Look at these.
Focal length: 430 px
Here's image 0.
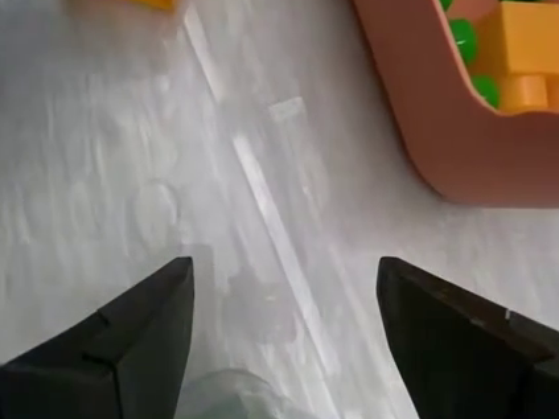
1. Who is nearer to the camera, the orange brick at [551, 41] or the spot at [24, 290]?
the spot at [24, 290]
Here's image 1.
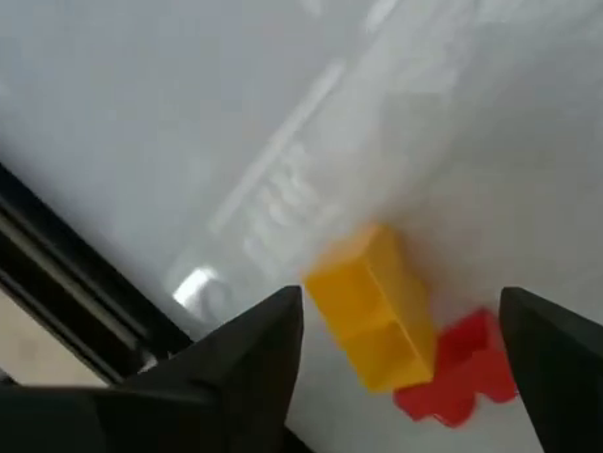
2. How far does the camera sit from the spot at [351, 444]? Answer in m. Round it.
0.30 meters
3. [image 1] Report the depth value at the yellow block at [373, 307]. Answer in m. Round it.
0.19 meters
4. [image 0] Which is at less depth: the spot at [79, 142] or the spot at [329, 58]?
the spot at [79, 142]
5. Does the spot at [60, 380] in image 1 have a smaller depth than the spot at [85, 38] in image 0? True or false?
false
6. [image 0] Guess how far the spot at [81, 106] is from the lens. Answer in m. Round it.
0.21 meters
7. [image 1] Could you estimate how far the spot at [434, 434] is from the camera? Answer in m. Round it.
0.27 meters
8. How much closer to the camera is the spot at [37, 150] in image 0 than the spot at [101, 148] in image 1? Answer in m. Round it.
0.08 meters
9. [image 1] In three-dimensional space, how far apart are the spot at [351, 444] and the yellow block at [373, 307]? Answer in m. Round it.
0.17 meters
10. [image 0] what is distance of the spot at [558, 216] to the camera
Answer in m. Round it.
0.26 meters
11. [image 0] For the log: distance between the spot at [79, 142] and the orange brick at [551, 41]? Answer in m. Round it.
0.25 meters
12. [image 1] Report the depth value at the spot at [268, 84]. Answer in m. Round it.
0.23 meters
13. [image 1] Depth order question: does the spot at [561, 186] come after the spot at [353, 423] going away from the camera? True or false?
false
